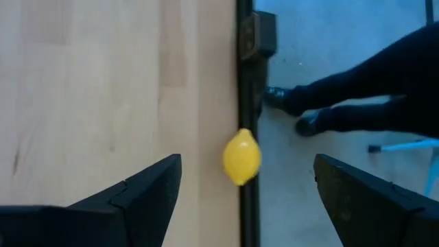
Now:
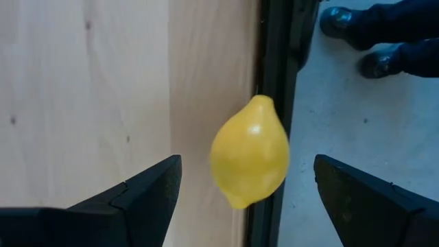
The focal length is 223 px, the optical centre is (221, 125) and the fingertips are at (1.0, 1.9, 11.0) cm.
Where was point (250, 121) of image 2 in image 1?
[241, 140]
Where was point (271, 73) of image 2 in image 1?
[247, 121]
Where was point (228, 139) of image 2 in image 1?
[231, 149]
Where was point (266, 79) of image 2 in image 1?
[245, 124]
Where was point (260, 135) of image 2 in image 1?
[246, 146]
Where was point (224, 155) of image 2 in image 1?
[230, 156]
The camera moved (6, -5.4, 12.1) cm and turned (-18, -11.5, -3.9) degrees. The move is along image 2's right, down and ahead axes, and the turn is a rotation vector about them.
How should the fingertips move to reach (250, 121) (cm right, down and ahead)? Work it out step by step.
In image 1: (241, 140)
Lens distortion: small
With the camera's turn undone = (241, 140) rotated by (18, 11.5, 3.9) degrees = (291, 71)
Shift in y = 71 - 121 = -50 px
Pixels from centre = 71 - 125 = -54 px
Depth = (focal length × move down - pixels from centre × move ahead) / shift = (223 × (-5.4) - (-54) × 12.1) / (-50) = (-1204.2 - (-653.4)) / (-50) = -550.8 / (-50) = 11.0 cm
Right of the camera = (x - centre x) × depth / focal length = (250 - 221) × 11.0 / 223 = 1.4 cm
Down from the camera = (y - centre y) × depth / focal length = (121 - 125) × 11.0 / 223 = -0.2 cm
From the fingertips = (right, down, depth) - fingertips = (1.4, -0.2, 11.0) - (1.0, 1.9, 11.0) = (0.4, -2.1, 0.0) cm
Between the fingers? no
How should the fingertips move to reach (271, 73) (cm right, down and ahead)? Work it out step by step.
In image 1: (247, 121)
Lens distortion: small
With the camera's turn undone = (247, 121) rotated by (18, 11.5, 3.9) degrees = (300, 50)
Shift in x = 300 - 271 = 29 px
Pixels from centre = 300 - 221 = 79 px
Depth = (focal length × move right - pixels from centre × move ahead) / shift = (223 × 6 - 79 × 12.1) / 29 = (1338 - 955.9) / 29 = 382.1 / 29 = 13.2 cm
Right of the camera = (x - centre x) × depth / focal length = (271 - 221) × 13.2 / 223 = 3.0 cm
Down from the camera = (y - centre y) × depth / focal length = (73 - 125) × 13.2 / 223 = -3.1 cm
From the fingertips = (right, down, depth) - fingertips = (3.0, -3.1, 13.2) - (1.0, 1.9, 11.0) = (2.0, -5.0, 2.2) cm
Between the fingers? no
